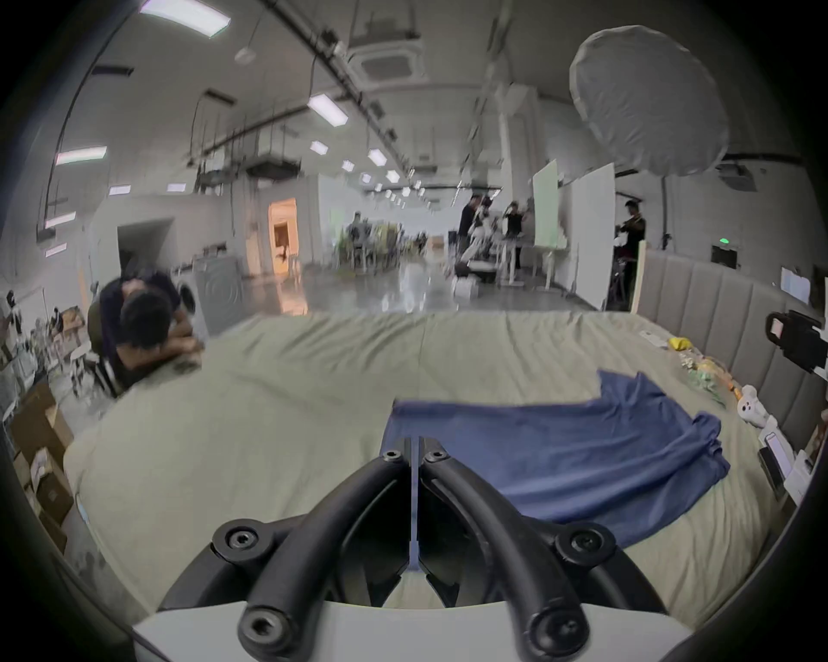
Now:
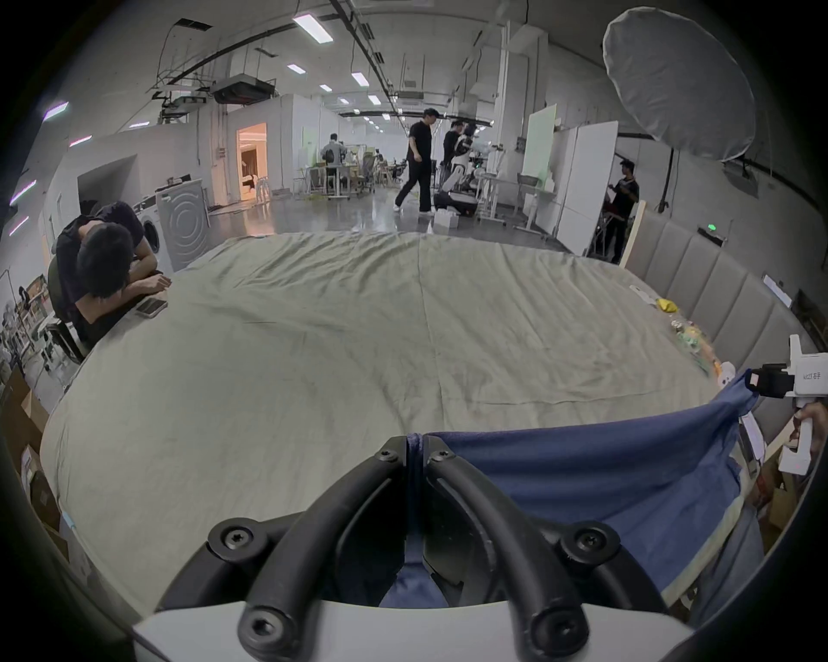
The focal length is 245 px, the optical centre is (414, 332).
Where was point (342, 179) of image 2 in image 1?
[368, 254]
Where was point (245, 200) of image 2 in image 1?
[278, 273]
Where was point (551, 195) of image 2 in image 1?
[565, 251]
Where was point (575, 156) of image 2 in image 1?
[581, 208]
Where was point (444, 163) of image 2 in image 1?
[463, 233]
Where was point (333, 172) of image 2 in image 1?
[359, 248]
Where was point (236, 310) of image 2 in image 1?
[260, 380]
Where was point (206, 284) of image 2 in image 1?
[236, 354]
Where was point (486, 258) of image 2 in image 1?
[488, 329]
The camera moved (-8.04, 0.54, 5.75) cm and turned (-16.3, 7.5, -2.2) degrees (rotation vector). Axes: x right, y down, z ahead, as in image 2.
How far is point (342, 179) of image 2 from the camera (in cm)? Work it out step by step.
Match in image 1: (368, 254)
Lens distortion: too large to triangulate
Depth by eye ≈ 485.0 cm
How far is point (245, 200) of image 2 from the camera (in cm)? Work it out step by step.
Match in image 1: (278, 273)
Lens distortion: too large to triangulate
Depth by eye ≈ 504.1 cm
